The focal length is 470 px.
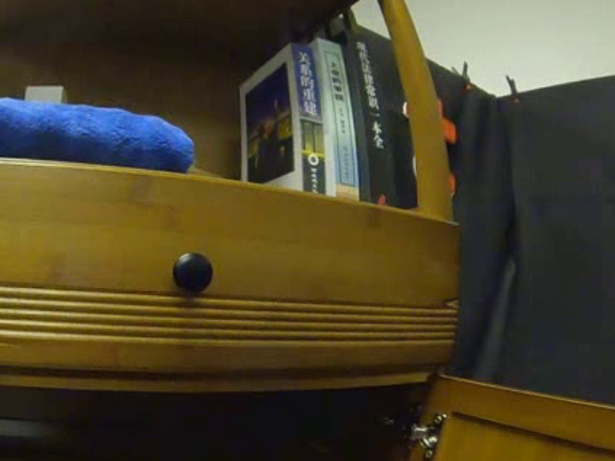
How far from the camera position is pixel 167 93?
2.170ft

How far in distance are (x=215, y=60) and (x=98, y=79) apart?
199 millimetres

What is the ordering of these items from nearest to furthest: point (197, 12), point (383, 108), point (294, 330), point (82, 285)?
point (82, 285) < point (294, 330) < point (383, 108) < point (197, 12)

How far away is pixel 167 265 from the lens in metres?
0.274

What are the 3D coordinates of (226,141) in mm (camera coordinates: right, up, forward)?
(-116, 152, 693)

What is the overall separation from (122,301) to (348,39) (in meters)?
0.439

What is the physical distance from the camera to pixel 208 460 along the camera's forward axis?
0.576 m

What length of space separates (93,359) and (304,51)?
0.452m

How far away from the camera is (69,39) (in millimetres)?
600

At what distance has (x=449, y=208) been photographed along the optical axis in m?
0.436

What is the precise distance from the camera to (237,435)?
639 mm

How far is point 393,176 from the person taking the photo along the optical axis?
50.0 cm

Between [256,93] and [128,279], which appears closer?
[128,279]

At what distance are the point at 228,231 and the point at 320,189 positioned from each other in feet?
0.689

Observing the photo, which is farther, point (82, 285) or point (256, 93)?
point (256, 93)

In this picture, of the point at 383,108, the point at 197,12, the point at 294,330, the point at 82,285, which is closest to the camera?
the point at 82,285

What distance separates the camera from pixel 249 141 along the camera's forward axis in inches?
23.99

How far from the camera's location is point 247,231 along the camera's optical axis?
0.305m

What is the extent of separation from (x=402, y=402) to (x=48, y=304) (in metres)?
0.344

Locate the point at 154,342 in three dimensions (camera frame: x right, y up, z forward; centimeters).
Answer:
(-9.0, -7.7, 26.1)

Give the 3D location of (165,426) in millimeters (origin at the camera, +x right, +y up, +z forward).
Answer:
(-185, -318, 587)

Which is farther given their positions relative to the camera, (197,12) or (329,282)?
(197,12)

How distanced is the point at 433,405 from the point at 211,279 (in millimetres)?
253
